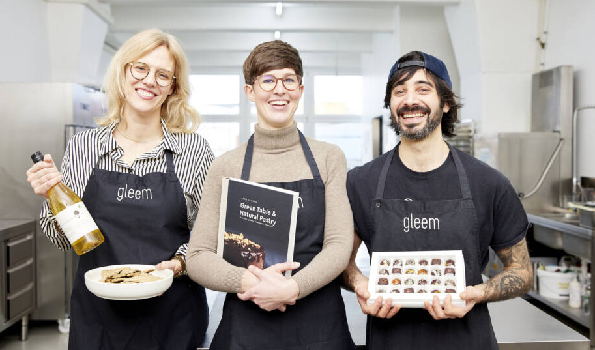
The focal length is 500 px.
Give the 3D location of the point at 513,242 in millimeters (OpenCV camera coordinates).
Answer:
(650, 204, 1495)

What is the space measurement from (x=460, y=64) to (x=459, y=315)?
5.08m

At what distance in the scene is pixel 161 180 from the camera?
1.66 m

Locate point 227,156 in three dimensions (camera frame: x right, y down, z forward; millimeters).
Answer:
(-213, -55, 1528)

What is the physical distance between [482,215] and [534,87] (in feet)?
14.0

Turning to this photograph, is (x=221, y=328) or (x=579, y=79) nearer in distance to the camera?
(x=221, y=328)

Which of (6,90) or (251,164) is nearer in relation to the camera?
(251,164)

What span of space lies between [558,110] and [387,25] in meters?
3.42

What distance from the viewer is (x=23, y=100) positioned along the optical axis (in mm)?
4171

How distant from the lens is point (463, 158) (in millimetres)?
1576

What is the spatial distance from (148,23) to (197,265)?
699cm

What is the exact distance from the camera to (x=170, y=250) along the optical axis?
1.65m

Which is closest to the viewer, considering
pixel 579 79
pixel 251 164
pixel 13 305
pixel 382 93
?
pixel 251 164

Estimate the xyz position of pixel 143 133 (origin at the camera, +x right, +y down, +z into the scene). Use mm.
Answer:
(-534, -144, 1754)

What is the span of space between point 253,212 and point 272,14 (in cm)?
682

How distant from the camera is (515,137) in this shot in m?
4.86

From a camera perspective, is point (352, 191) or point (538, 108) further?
point (538, 108)

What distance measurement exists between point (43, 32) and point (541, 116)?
17.4ft

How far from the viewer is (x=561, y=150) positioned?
15.5 feet

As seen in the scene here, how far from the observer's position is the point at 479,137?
5267mm

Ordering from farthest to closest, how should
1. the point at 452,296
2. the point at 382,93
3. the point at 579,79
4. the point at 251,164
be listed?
1. the point at 382,93
2. the point at 579,79
3. the point at 251,164
4. the point at 452,296

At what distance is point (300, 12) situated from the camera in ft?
25.4

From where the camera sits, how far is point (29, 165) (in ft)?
13.6
